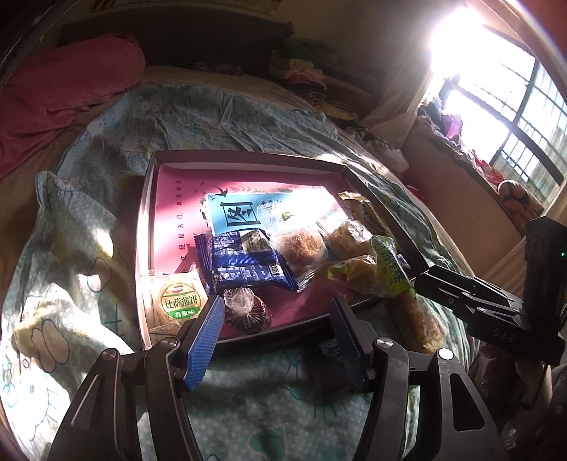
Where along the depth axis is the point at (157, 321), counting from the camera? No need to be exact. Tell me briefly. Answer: About 12 cm from the camera.
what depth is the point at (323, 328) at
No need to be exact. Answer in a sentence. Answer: Its depth is about 17 cm.
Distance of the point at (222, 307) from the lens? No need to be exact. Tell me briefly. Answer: 11 cm, roughly.
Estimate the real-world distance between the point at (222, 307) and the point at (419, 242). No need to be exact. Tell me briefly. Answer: Around 38 cm, point to point.
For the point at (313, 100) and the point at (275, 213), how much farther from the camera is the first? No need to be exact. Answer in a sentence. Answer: The point at (313, 100) is farther by 108 cm.
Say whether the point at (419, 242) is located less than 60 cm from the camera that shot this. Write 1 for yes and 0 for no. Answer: 1
